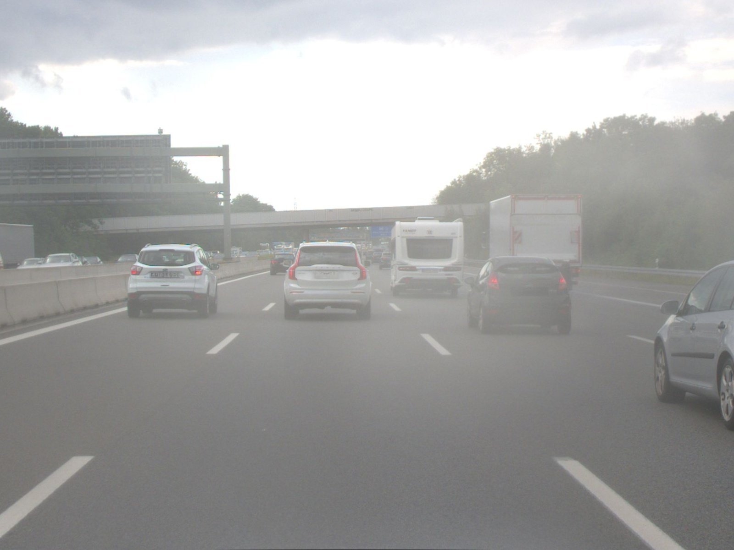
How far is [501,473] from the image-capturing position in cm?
1071

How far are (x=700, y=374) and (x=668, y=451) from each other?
266 centimetres

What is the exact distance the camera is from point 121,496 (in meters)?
9.71

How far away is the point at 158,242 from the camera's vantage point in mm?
33675

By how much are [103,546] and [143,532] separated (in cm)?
31

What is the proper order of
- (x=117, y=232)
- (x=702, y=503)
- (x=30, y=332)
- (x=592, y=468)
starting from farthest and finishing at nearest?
(x=117, y=232), (x=30, y=332), (x=592, y=468), (x=702, y=503)

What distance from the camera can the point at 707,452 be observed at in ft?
40.0

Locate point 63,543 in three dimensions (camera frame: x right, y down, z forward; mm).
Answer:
(-1588, 1395, 8198)

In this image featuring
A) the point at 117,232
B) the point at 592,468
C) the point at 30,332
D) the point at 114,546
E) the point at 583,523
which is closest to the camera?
the point at 114,546

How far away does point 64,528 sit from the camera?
28.3ft

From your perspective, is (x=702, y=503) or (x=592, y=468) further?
(x=592, y=468)

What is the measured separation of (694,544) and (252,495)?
292cm

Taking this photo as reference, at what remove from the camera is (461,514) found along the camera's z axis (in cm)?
909

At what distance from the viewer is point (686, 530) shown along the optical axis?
8828 mm

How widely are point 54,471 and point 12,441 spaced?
2.32m

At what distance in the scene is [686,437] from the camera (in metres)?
13.0

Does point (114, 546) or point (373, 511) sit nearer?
point (114, 546)

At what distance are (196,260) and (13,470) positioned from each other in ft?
74.7

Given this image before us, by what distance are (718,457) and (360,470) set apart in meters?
2.83

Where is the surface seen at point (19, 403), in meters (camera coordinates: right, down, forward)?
(-3.46, 1.27, 15.58)

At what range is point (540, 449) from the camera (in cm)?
1217

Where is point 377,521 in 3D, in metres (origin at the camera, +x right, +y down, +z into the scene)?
(0.06, 1.39, 8.88)
